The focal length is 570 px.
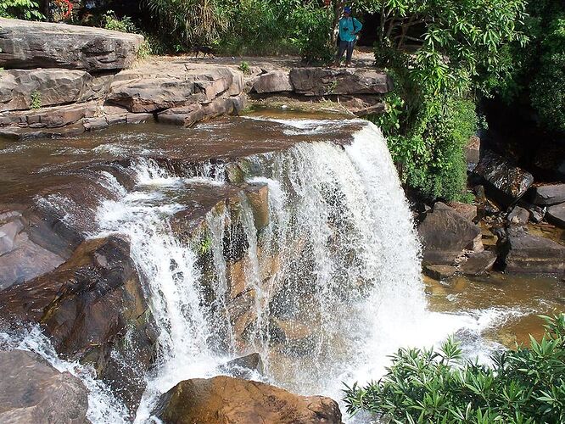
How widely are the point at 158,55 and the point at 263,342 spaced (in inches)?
348

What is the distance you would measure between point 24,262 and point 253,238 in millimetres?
2431

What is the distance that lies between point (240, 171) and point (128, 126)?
9.19ft

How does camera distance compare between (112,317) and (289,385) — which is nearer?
(112,317)

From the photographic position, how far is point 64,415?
3.28m

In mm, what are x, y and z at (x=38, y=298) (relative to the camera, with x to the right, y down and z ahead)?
(-1790, 632, 4219)

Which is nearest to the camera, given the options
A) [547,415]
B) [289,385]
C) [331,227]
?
[547,415]

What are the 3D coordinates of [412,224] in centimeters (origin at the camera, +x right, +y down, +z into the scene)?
(211, 20, 930)

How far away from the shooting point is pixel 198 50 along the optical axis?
1355 centimetres

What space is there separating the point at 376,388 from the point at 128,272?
245 centimetres

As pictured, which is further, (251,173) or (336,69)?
(336,69)

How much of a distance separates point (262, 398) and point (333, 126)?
216 inches

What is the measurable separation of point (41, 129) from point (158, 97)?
5.91 ft

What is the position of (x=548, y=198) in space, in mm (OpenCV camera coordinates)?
(5557, -292, 12008)

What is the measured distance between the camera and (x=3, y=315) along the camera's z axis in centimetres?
400

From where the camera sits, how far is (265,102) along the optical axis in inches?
414

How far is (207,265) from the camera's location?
5.79 m

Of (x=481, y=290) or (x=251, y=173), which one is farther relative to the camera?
(x=481, y=290)

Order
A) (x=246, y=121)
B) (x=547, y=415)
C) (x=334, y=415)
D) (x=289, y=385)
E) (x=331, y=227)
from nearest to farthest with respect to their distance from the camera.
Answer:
(x=547, y=415), (x=334, y=415), (x=289, y=385), (x=331, y=227), (x=246, y=121)

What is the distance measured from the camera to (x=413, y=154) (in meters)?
11.3

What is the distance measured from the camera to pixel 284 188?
7.02 meters

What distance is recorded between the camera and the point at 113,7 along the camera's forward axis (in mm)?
14281

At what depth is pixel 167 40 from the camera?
13.7 m
